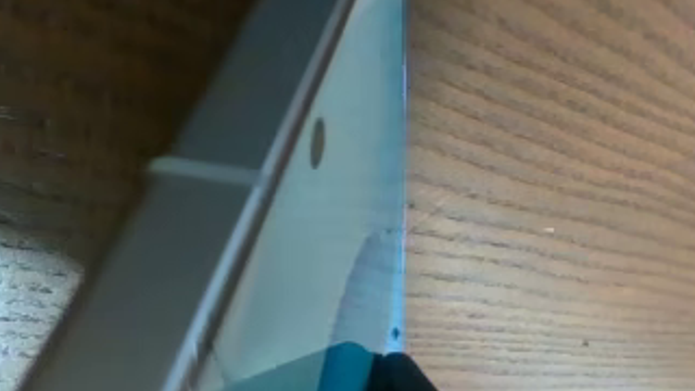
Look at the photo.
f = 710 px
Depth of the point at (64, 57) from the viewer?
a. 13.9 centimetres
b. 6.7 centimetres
b. 6.7 centimetres

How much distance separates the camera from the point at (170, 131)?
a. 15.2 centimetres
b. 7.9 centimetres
b. 7.9 centimetres

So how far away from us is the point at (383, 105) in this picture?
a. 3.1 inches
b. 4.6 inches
a. 3.1 inches

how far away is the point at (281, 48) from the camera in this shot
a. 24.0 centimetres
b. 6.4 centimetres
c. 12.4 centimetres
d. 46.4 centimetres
b. 6.4 centimetres

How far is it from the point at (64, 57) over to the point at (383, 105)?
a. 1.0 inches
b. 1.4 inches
b. 1.4 inches

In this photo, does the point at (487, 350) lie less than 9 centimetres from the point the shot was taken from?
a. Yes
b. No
b. No

